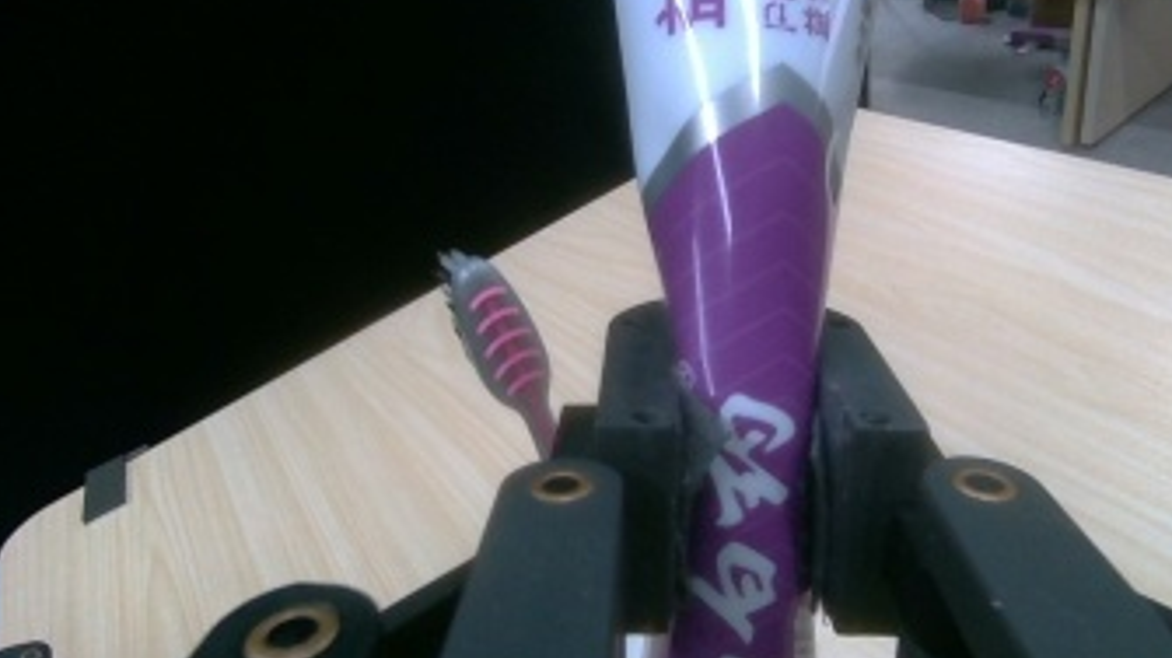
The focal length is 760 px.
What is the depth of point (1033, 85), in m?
2.019
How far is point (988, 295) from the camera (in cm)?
37.8
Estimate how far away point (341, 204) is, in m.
0.492
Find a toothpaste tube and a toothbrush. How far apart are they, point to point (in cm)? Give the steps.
Toothpaste tube: pixel (732, 211), depth ≈ 8.2 cm
Toothbrush: pixel (502, 341), depth ≈ 14.3 cm
Offset across the image ≈ 4.1 cm
Depth offset = 14.3 − 8.2 = 6.1 cm
Straight-line distance = √(offset across the image² + depth offset²) = √(4.1² + 6.1²) = 7.3 cm
